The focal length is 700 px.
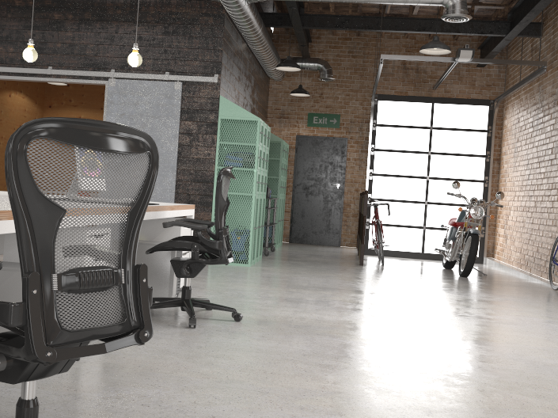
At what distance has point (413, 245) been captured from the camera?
13.4 meters

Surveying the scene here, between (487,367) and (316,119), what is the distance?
987 cm

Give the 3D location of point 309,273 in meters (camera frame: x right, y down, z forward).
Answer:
(0.36, 0.77, 8.39)

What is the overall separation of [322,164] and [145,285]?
1142 centimetres

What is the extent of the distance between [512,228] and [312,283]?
571 cm

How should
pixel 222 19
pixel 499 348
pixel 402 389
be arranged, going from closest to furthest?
1. pixel 402 389
2. pixel 499 348
3. pixel 222 19

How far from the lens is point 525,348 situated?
15.5 ft

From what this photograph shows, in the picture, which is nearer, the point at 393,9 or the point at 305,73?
the point at 393,9

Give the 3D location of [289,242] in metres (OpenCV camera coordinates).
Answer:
(0.20, 0.65, 13.63)

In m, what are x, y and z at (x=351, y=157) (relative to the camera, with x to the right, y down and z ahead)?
(1.39, -1.00, 13.53)

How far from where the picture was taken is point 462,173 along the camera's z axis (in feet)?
43.8

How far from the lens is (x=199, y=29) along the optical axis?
342 inches

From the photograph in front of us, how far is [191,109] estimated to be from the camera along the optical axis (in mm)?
8697

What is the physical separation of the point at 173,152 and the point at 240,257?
155cm

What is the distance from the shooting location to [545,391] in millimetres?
3623

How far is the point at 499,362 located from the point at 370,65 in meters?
9.96

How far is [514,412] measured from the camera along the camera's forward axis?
321 cm

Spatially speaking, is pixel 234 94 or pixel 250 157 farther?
pixel 234 94

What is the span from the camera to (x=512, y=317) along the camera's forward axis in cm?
608

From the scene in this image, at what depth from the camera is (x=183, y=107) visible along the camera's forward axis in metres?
8.71

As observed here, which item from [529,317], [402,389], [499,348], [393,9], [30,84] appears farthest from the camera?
[30,84]

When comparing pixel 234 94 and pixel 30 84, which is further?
pixel 30 84

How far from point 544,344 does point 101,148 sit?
3.91 meters
